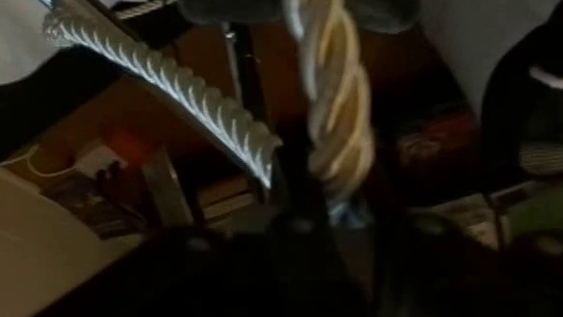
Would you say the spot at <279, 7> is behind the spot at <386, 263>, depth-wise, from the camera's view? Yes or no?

yes

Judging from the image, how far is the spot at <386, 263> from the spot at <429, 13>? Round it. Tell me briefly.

~1.4 m

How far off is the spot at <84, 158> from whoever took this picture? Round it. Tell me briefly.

The camera is 1.6 m from the spot at <84, 158>.

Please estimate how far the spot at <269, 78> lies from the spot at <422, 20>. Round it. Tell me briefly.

Looks like 0.4 m.

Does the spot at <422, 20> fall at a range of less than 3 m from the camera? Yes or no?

yes

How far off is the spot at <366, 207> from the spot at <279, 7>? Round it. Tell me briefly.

0.4 m

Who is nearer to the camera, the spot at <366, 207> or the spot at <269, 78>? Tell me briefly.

The nearer one is the spot at <366, 207>.

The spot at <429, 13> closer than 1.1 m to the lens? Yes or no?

no

